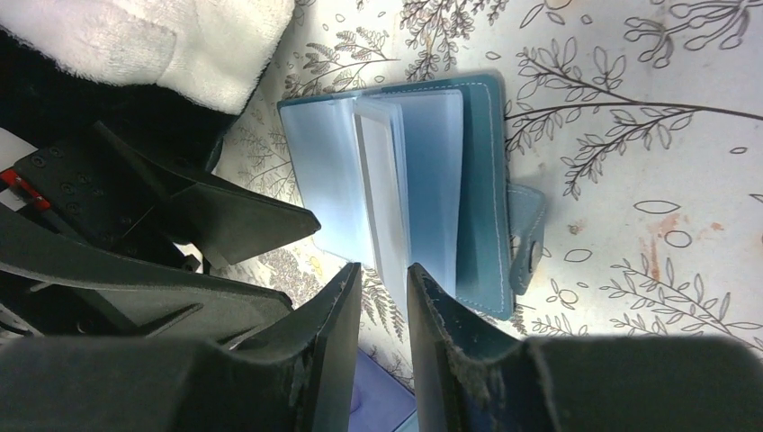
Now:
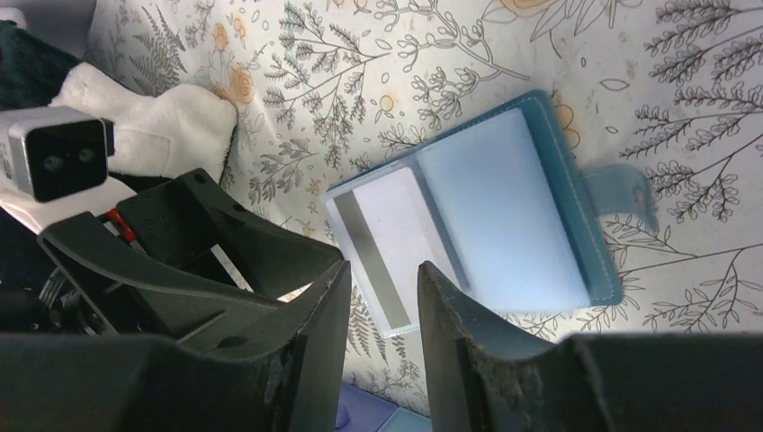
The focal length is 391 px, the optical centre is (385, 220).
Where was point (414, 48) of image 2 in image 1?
out of view
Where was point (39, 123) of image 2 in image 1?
out of view
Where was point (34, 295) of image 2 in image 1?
out of view
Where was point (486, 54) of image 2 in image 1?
out of view
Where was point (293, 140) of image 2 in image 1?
[361, 30]
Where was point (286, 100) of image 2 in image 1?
out of view
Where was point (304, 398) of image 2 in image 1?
on the gripper
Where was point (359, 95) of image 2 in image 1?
out of view
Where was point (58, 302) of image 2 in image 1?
out of view
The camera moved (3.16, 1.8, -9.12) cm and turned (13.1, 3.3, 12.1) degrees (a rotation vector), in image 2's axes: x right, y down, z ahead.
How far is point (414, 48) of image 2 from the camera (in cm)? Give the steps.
In image 1: out of view, so can't triangulate
Depth ≈ 19.9 cm
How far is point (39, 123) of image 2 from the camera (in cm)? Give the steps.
In image 1: out of view, so can't triangulate
Depth ≈ 19.0 cm
